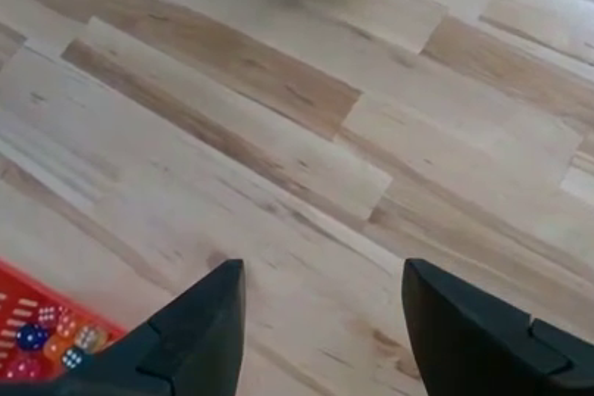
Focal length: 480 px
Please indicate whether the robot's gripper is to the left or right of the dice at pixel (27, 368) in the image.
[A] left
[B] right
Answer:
B
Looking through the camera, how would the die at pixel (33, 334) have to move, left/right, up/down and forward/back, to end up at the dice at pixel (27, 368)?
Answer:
0.2 centimeters to the left, 2.0 centimeters down, 0.4 centimeters back
